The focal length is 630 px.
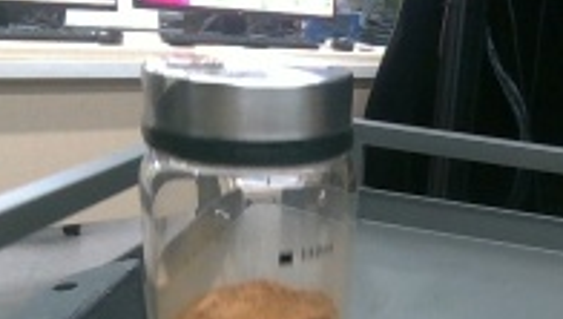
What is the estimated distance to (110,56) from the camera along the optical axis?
179.7cm

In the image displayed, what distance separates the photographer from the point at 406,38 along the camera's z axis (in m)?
1.422

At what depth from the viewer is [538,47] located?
1.322 m

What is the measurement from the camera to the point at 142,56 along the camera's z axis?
183.1 centimetres

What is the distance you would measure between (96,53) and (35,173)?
0.348 meters

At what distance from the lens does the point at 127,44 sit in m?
1.927

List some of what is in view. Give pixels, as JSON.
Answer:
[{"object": "grey stand", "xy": [538, 317]}, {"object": "glass jar", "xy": [248, 265]}]

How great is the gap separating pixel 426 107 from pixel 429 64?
0.100 metres

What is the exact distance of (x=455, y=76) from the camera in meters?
1.351

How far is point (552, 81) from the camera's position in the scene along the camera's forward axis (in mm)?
1280

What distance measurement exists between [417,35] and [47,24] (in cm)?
131.9

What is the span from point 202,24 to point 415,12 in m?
1.185

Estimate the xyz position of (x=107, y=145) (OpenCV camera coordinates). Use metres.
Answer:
(-0.455, -0.032, 1.811)

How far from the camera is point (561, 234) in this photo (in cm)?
32.1

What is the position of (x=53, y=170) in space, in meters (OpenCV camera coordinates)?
(-0.575, 0.037, 1.750)
